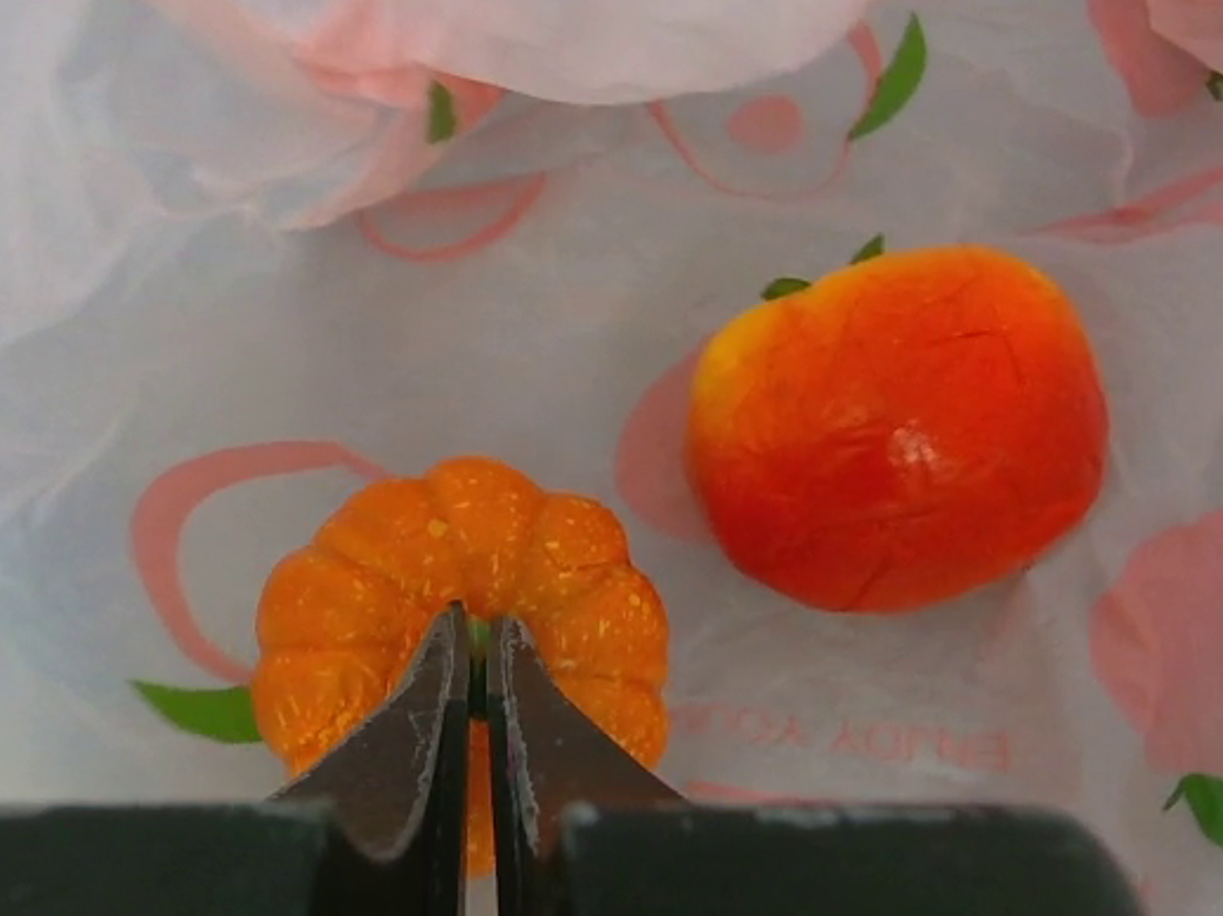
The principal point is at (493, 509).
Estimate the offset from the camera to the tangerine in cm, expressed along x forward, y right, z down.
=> (15.7, -0.7, 1.0)
